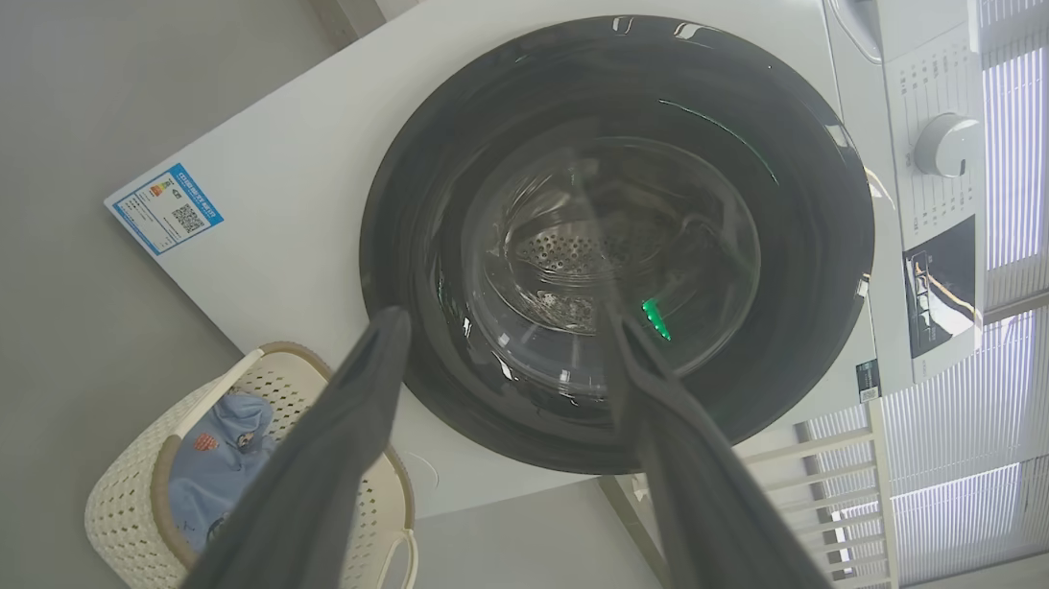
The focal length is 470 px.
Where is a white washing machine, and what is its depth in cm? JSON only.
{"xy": [662, 117], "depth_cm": 39.8}
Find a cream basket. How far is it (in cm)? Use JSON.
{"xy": [142, 547], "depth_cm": 34.2}
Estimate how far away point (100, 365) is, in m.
0.440
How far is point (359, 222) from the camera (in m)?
0.469
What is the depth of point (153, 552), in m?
0.341
